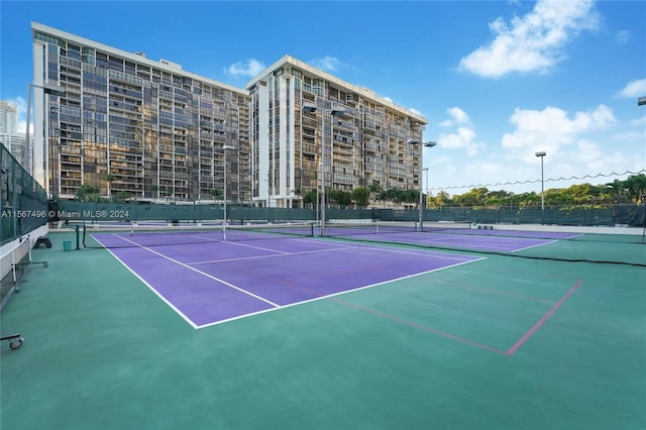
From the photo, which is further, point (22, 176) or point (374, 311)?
point (22, 176)

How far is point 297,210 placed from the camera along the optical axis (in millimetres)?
45188

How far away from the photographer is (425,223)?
46875mm

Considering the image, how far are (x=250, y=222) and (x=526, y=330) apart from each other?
40.0 m

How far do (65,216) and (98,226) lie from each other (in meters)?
4.07

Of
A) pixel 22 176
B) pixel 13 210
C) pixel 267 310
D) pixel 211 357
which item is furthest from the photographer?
pixel 22 176

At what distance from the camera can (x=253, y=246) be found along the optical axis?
57.8 ft

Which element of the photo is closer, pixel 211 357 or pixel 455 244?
pixel 211 357

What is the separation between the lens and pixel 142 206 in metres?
31.5

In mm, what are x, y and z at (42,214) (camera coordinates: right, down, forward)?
(-16867, -30, 18922)

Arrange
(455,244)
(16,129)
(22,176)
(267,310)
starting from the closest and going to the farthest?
(267,310) → (22,176) → (455,244) → (16,129)

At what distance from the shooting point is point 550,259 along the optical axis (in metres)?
13.3

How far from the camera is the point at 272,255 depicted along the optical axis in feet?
45.7

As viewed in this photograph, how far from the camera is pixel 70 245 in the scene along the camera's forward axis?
16047 mm

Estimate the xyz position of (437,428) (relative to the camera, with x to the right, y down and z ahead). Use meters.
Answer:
(1.04, 1.93, 2.84)

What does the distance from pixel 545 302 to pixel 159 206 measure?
3393 centimetres

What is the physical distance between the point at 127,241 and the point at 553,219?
38.6m

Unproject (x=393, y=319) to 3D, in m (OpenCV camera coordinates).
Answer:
(1.28, 1.90, 5.72)

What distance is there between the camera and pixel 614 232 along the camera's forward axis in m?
28.6

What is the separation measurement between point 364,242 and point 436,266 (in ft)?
29.8

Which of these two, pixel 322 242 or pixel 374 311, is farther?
pixel 322 242

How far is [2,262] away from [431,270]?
452 inches

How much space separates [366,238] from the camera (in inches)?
931
